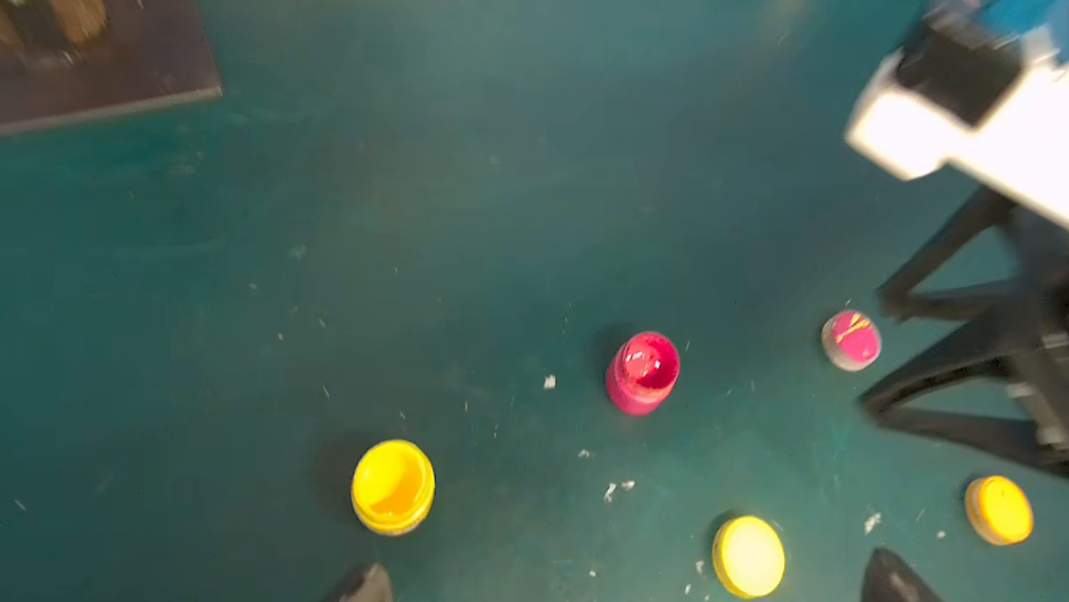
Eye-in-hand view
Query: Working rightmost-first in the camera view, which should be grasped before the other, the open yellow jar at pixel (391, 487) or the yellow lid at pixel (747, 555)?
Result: the yellow lid
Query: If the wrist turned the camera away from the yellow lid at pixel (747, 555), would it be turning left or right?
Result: left
